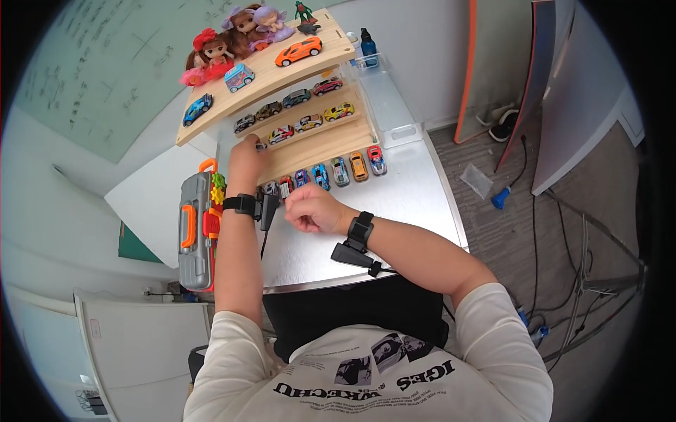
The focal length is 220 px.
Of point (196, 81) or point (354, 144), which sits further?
point (354, 144)

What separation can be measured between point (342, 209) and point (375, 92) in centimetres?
37.1

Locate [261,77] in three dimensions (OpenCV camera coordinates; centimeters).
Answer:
(-9.1, -19.6, 26.2)

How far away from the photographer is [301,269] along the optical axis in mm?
433

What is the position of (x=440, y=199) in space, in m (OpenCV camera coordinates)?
(0.224, -0.022, 0.373)

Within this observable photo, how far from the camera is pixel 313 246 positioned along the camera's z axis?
1.446 feet

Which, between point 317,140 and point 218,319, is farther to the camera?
point 317,140

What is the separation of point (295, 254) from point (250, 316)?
0.169 metres

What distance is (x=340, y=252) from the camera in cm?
35.6

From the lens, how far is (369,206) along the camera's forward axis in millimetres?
418

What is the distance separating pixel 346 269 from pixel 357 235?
91 millimetres

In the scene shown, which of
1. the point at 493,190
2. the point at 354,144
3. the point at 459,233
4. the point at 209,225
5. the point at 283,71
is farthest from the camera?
the point at 493,190

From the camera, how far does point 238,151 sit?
0.391 metres

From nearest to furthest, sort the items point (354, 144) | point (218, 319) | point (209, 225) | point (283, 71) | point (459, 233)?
point (283, 71), point (218, 319), point (459, 233), point (209, 225), point (354, 144)

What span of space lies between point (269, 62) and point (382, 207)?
12.87 inches

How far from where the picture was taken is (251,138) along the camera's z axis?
0.420 metres

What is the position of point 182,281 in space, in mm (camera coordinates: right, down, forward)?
(-303, 149, 371)

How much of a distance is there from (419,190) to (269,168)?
1.158 feet

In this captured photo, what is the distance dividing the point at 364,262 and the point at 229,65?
17.14 inches

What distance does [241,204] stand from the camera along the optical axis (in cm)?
35.8

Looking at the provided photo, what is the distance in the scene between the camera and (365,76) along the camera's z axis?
534mm

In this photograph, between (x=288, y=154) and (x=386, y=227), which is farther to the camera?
(x=288, y=154)

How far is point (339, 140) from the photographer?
47.3 cm
